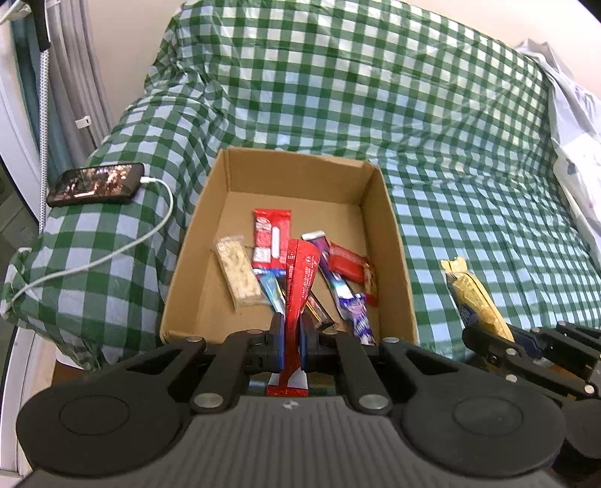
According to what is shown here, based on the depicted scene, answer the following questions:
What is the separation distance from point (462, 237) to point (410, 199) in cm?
15.0

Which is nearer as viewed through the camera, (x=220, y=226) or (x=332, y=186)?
(x=220, y=226)

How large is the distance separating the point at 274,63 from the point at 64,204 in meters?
0.56

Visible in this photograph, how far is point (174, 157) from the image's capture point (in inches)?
17.23

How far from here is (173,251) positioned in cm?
42.6

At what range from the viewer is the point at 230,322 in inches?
14.39

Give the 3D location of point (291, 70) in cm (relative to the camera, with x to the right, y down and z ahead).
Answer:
(-2.0, -43.3, 60.2)

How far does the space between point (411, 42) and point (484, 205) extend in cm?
47.3

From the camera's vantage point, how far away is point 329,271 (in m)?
0.42

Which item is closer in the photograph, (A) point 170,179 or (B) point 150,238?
(B) point 150,238

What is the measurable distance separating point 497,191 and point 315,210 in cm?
59.7

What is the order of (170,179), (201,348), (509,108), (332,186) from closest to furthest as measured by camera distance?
(201,348)
(170,179)
(332,186)
(509,108)

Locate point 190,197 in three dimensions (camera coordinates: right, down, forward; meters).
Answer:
(-0.210, -0.091, 0.504)

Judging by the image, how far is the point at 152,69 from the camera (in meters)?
0.61

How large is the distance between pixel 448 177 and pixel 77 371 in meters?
1.28

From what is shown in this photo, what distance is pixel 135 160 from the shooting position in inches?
14.69

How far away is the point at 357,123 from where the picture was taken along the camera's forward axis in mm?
682

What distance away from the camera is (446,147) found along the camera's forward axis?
0.71 meters

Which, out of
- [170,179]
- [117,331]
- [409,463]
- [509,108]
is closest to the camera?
[409,463]

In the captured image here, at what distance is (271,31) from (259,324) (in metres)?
0.65

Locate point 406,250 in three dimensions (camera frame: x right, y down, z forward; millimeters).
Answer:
(204, 12, 515)

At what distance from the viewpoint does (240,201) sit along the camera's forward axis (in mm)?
507

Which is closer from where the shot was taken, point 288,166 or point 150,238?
point 150,238
